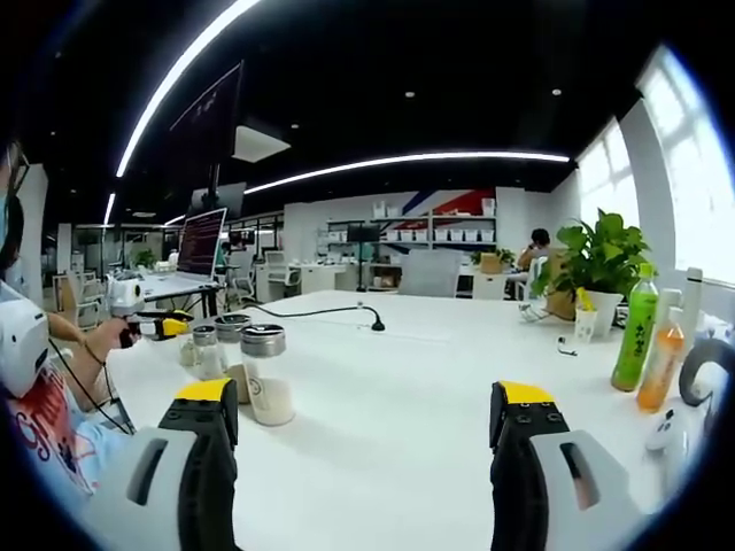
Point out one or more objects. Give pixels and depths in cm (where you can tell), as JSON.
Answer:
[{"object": "white table", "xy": [391, 390], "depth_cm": 34.2}, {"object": "potted plant", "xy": [590, 258]}, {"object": "monitor", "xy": [204, 241], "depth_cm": 69.3}]

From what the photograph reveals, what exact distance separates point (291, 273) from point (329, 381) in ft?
11.749

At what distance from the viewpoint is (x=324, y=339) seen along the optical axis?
57.7 cm

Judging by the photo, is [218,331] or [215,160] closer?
[218,331]

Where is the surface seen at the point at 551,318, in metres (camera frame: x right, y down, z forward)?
(0.670, 0.157, 0.673)

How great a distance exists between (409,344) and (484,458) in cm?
36.7

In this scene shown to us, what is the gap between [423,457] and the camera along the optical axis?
195 mm

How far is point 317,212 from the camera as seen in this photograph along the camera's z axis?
5658 millimetres

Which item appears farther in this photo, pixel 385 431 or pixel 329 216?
pixel 329 216

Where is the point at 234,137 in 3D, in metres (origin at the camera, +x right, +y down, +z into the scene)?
(-0.368, -0.389, 0.530)

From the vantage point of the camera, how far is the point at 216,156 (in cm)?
55.5

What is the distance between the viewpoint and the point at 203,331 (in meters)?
0.320

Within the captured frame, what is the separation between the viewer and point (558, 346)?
0.430 metres

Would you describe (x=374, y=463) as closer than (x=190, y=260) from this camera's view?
Yes

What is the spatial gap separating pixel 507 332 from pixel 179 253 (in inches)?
48.02

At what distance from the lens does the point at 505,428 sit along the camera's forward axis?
66 millimetres

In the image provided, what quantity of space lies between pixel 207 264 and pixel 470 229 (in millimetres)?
4943

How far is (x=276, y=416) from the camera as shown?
23.9 centimetres
